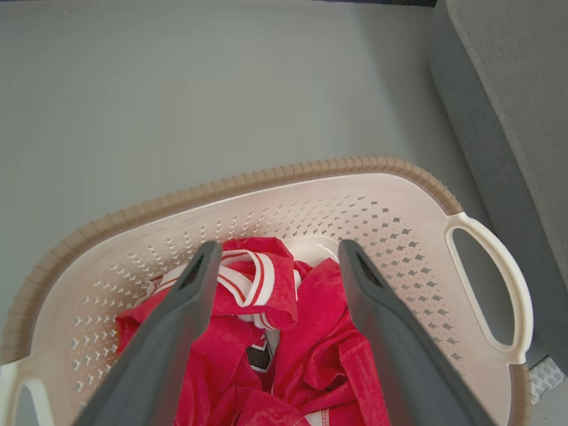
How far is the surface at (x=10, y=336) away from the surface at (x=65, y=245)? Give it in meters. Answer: 0.049 meters
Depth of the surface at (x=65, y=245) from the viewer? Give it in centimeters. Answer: 14.1 centimeters
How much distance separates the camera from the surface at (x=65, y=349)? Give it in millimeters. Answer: 161 millimeters
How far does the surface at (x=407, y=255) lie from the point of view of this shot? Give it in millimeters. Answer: 257 millimeters
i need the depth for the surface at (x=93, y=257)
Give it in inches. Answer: 6.4 inches
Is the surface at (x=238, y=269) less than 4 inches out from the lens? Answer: no
